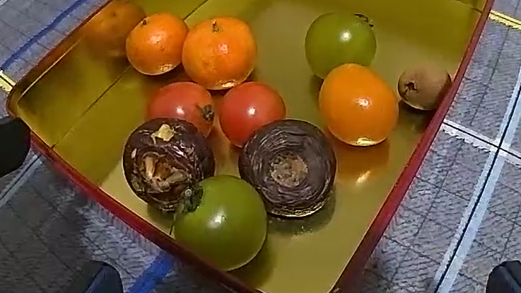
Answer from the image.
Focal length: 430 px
Suppose a pointer is wrongly resting on the green tomato seen at (x=222, y=218) instead of the orange fruit seen at (x=355, y=100). To fix it, should it slide left or right in the picture?
right
If the wrist camera rolled 180 degrees about its lens axis, on which side of the green tomato seen at (x=222, y=218) would the orange fruit seen at (x=355, y=100) appear, left or right?
left
